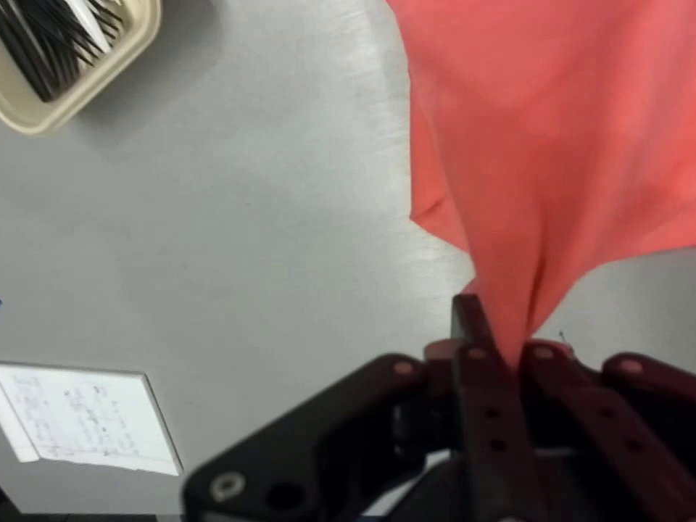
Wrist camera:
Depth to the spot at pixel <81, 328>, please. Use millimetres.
507 mm
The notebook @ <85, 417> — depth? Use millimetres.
568 mm
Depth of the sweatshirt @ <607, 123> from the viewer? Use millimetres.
174 mm
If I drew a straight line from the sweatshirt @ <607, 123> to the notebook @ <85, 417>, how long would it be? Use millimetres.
572 mm
